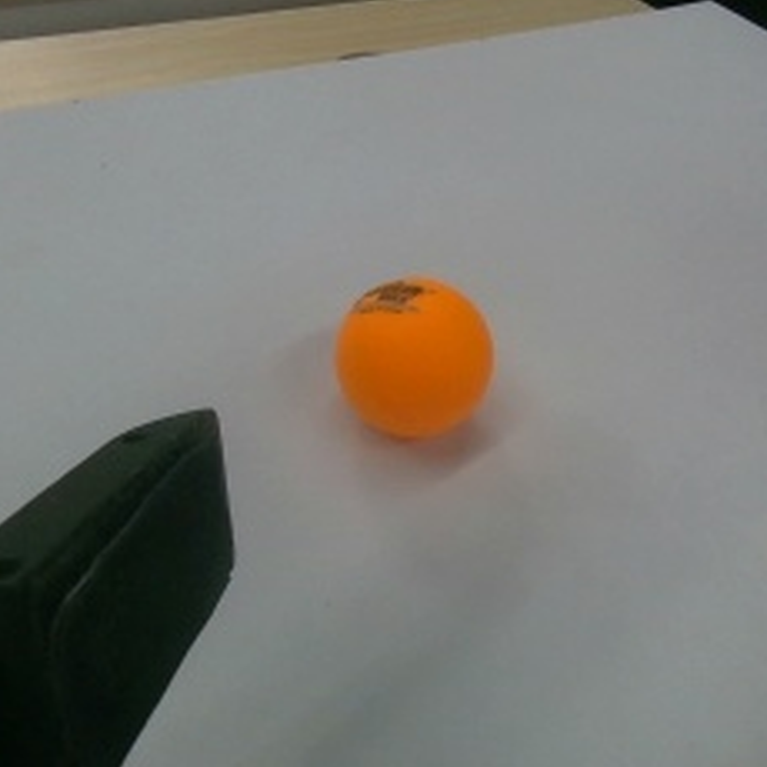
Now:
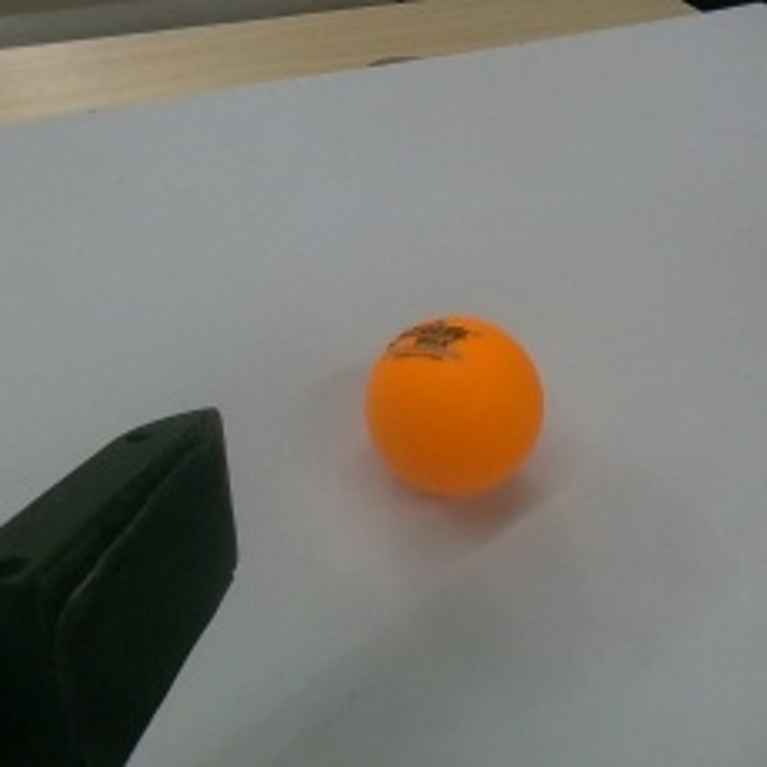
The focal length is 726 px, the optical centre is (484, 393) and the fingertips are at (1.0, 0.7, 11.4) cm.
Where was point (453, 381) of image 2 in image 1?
[411, 332]
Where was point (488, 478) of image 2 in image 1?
[444, 420]
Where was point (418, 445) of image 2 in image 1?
[381, 390]
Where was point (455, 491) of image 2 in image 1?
[415, 433]
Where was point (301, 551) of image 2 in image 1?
[280, 491]
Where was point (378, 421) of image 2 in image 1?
[346, 371]
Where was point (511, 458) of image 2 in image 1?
[465, 402]
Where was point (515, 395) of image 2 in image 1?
[467, 345]
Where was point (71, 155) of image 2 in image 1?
[57, 142]
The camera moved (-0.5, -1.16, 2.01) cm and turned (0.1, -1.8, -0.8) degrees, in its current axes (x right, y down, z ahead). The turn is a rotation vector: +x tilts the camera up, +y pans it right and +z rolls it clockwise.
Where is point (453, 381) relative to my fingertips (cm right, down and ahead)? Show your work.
In image 1: (411, 332)
Lens distortion: small
Without the rotation = (411, 332) rotated by (-0.1, 1.8, 0.8) degrees = (435, 333)
Shift in y = 333 − 381 = -48 px
Pixels from centre = 333 − 393 = -60 px
Depth = (focal length × move down − pixels from centre × move ahead) ÷ shift = (726 × (-1.16) − (-60) × 2.01) ÷ (-48) = (-842.16 − (-120.6)) ÷ (-48) = -721.56 ÷ (-48) = 15.0 cm
Right of the camera = (x − centre x) × depth ÷ focal length = (453 − 484) × 15.0 ÷ 726 = -0.6 cm
Down from the camera = (y − centre y) × depth ÷ focal length = (381 − 393) × 15.0 ÷ 726 = -0.2 cm
Offset = (right, down, depth) − fingertips = (-0.6, -0.2, 15.0) − (1.0, 0.7, 11.4) = (-1.6, -0.9, 3.6) cm
Is that point where the fingertips would close? no
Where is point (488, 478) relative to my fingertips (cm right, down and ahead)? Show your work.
In image 1: (444, 420)
Lens distortion: small
Without the rotation = (444, 420) rotated by (-0.1, 1.8, 0.8) degrees = (466, 421)
Shift in y = 421 − 478 = -57 px
Pixels from centre = 421 − 393 = 28 px
Depth = (focal length × move down − pixels from centre × move ahead) ÷ shift = (726 × (-1.16) − 28 × 2.01) ÷ (-57) = (-842.16 − 56.28) ÷ (-57) = -898.44 ÷ (-57) = 15.8 cm
Right of the camera = (x − centre x) × depth ÷ focal length = (488 − 484) × 15.8 ÷ 726 = 0.1 cm
Down from the camera = (y − centre y) × depth ÷ focal length = (478 − 393) × 15.8 ÷ 726 = 1.8 cm
Offset = (right, down, depth) − fingertips = (0.1, 1.8, 15.8) − (1.0, 0.7, 11.4) = (-0.9, 1.1, 4.4) cm
Is that point where the fingertips would close? no
